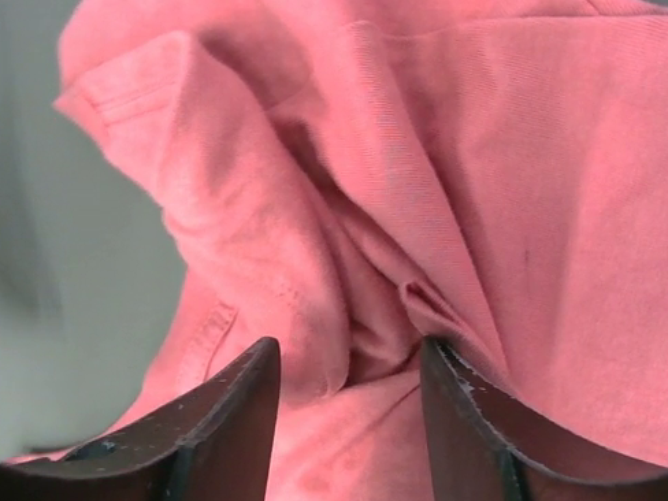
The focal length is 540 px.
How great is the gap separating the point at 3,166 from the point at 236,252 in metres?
0.147

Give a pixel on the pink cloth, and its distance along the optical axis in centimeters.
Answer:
(500, 149), 14.0 centimeters

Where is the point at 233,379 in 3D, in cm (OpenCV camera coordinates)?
(-2.0, 2.6, 10.8)

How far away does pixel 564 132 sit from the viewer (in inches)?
5.30

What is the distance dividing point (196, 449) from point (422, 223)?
0.082m

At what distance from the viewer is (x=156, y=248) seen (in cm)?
20.3

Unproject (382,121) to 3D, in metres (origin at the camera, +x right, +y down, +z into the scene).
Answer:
(0.012, -0.032, 0.135)

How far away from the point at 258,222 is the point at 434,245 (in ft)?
0.159

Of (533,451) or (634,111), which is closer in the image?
(533,451)

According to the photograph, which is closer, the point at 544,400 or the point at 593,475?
the point at 593,475

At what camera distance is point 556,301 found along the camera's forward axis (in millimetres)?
140

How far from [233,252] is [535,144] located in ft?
0.286

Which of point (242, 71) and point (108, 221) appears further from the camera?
point (108, 221)

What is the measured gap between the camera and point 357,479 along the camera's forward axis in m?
0.161

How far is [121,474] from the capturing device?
5.6cm

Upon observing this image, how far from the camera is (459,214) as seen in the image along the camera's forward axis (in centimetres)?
14.7

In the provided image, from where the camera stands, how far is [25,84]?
0.227 meters

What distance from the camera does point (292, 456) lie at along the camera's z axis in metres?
0.169
